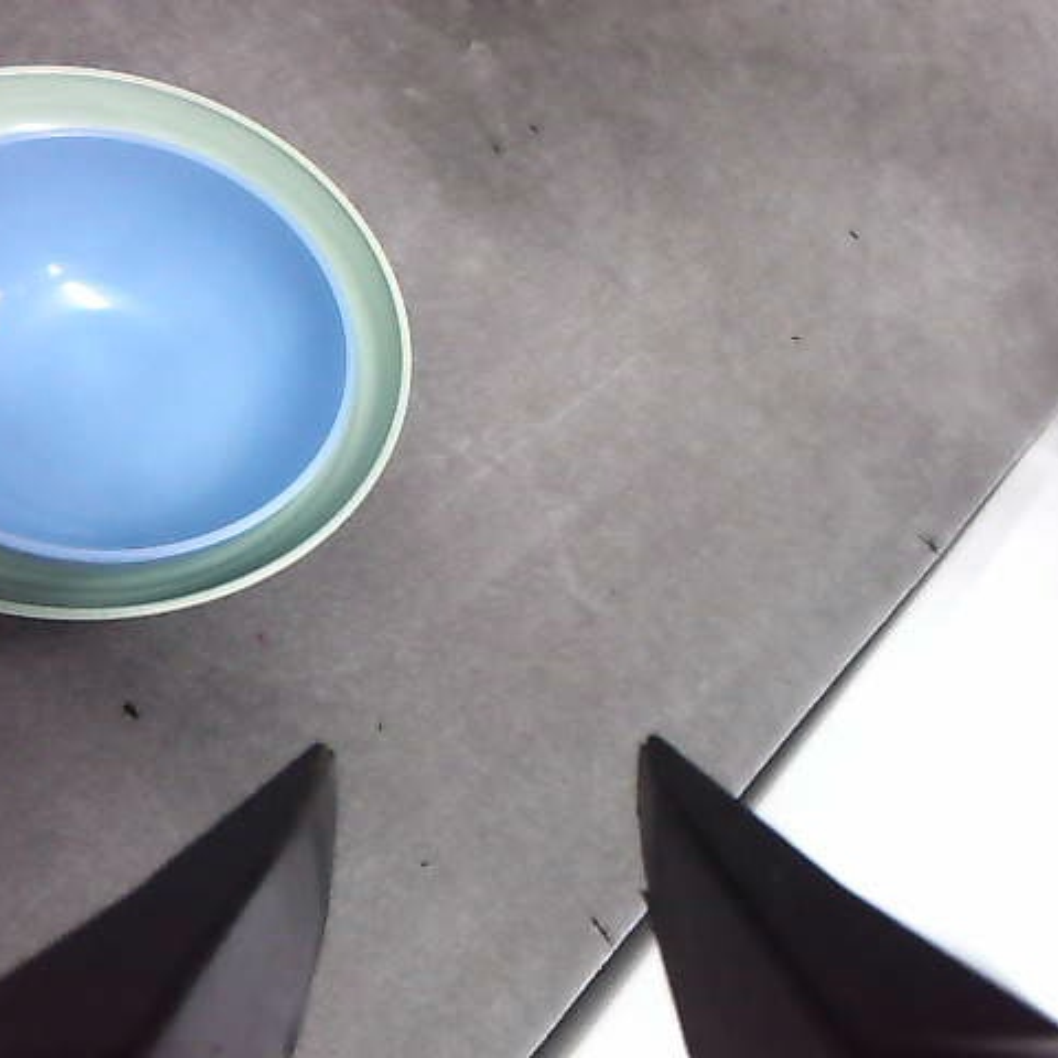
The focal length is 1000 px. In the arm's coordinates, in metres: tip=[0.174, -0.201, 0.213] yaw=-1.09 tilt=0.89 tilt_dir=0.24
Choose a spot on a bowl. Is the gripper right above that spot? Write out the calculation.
Bowl: pixel (89, 340)
Spot straight below the gripper: (309, 945)
Error right in the picture ≈ -0.090 m
Error up in the picture ≈ 0.179 m
Picture right, in the arm's axes = (cos(yaw), sin(yaw)) = (cos(-1.09), sin(-1.09)) = (0.462, -0.887)
Picture up, in the arm's axes = (-sin(yaw), cos(yaw)) = (0.887, 0.462)
Move = error right · picture right + error up · picture up = -0.090 · (0.462, -0.887) + 0.179 · (0.887, 0.462) = (0.117, 0.163) m
Target = tip + move = (0.174, -0.201) + (0.117, 0.163) = (0.291, -0.038) m
Distance to move = √(0.117² + 0.163²) = 0.201 m
Lined up (within 0.02 m)? 0.201 ≥ 0.02, so no
